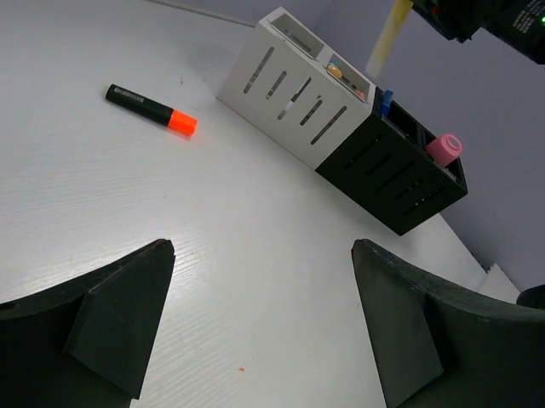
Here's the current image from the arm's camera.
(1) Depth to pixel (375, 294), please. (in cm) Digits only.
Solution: 11.8
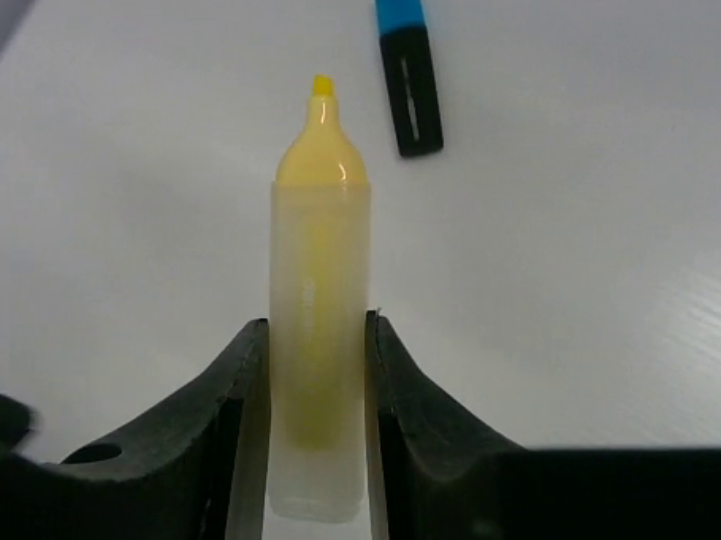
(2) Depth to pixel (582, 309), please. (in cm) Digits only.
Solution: 28.7
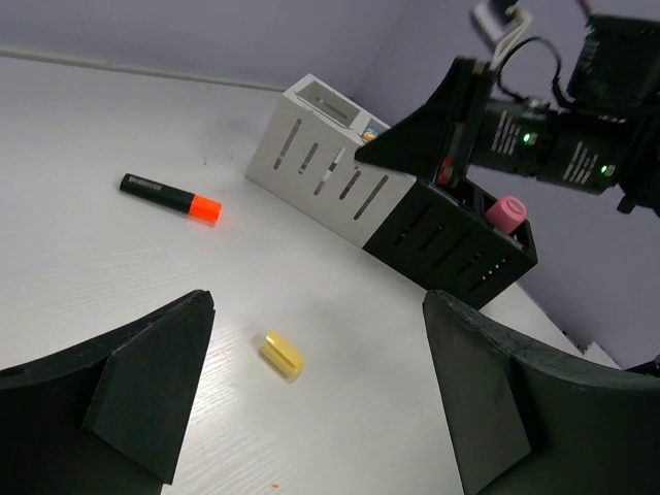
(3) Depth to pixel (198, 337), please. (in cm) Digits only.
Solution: 13.6
